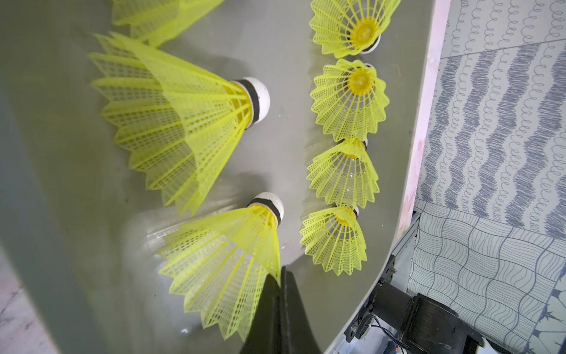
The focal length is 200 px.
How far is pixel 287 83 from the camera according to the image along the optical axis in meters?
0.154

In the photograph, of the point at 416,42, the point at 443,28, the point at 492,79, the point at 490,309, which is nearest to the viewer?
the point at 416,42

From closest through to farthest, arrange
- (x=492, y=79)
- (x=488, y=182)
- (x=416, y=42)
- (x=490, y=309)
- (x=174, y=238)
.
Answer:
(x=174, y=238), (x=416, y=42), (x=492, y=79), (x=488, y=182), (x=490, y=309)

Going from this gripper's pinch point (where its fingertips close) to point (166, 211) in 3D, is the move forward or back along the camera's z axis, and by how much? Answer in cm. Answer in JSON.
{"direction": "forward", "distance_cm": 1.9}

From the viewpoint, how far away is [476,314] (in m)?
0.541

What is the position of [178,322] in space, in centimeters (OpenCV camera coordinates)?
(-6.6, 9.4, 13.2)

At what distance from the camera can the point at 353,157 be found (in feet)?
0.601

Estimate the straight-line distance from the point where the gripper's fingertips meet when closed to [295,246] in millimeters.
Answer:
114

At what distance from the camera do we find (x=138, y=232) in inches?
4.16

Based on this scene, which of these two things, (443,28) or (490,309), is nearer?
(443,28)

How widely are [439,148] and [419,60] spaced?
17.85 inches

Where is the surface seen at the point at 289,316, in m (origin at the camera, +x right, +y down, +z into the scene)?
(0.004, 0.046, 0.068)

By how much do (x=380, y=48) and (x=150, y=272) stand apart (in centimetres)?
26.1

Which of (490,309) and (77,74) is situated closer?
(77,74)

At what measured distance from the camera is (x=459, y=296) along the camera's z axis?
563mm

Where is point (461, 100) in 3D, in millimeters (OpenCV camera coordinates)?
(436, -159, 472)

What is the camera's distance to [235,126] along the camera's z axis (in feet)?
0.300

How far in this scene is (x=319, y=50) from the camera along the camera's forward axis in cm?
16.9

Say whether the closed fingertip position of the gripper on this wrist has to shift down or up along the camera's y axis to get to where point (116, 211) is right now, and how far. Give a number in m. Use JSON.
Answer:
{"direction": "up", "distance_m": 0.032}

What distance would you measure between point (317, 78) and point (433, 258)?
2.249ft

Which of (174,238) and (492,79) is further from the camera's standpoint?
(492,79)

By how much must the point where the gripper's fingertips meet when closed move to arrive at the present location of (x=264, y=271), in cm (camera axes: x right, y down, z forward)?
(-0.8, 0.1, 1.4)

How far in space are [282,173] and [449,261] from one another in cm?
66.5

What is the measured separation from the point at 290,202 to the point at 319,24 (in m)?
0.142

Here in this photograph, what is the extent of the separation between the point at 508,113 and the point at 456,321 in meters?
0.413

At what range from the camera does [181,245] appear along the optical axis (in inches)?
4.63

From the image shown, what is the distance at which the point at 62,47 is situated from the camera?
0.073m
